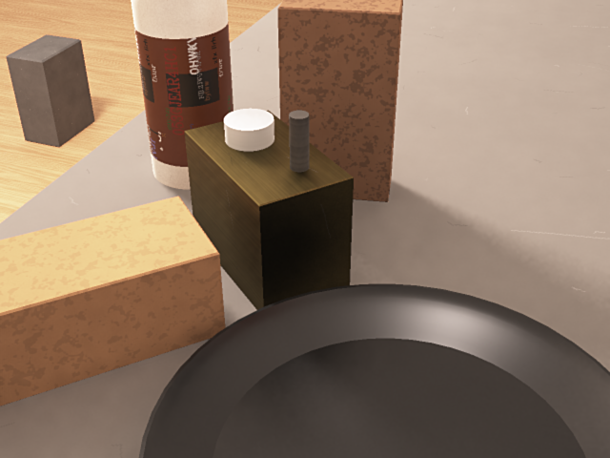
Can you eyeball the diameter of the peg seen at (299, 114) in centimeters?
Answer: 0.9 cm.
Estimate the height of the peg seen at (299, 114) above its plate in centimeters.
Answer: 2.6 cm.
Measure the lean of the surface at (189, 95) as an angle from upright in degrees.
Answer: 0°.
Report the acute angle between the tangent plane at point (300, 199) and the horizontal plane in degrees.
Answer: 90°.
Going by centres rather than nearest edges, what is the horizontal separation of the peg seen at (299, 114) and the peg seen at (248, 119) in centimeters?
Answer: 3.6 cm.
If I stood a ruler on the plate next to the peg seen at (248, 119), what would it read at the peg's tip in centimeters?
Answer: 1.1 cm.
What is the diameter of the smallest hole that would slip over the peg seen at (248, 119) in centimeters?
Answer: 2.3 cm.
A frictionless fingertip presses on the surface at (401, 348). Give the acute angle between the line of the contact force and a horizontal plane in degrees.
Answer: 90°.
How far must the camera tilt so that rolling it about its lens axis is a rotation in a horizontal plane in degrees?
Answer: 56°.
